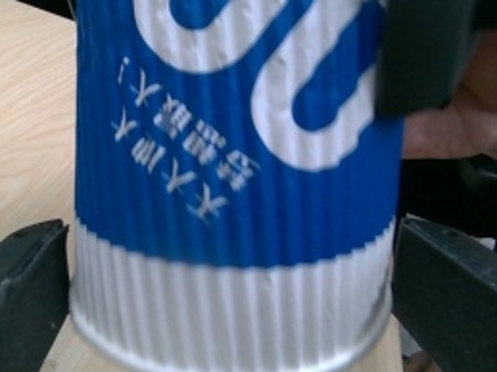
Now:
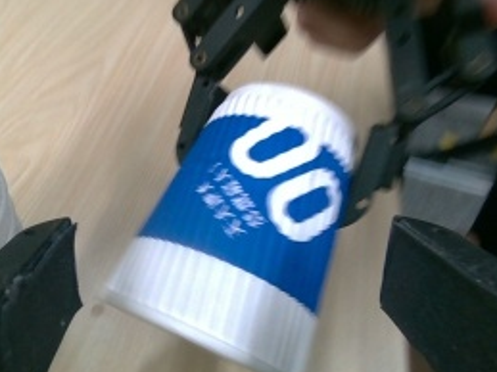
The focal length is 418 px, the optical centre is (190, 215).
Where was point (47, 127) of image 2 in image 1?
[33, 165]
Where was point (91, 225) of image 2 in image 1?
hidden
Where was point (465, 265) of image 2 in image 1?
on the gripper
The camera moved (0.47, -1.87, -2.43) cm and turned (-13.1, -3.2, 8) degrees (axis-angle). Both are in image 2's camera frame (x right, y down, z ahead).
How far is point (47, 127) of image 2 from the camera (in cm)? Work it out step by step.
Match in image 1: (33, 165)
Lens distortion: small
With the camera's turn undone = (33, 165) rotated by (13.1, 3.2, -8) degrees = (40, 88)
Shift in y = 88 - 127 = -39 px
Pixels from centre = 88 - 215 = -127 px
Depth = (focal length * move down - pixels from centre * move ahead) / shift = (418 * (-1.87) - (-127) * (-2.43)) / (-39) = (-781.66 - 308.61) / (-39) = -1090.27 / (-39) = 28.0 cm
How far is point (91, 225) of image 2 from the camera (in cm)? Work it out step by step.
Match in image 1: hidden, so can't triangulate
Depth by eye ≈ 23.5 cm
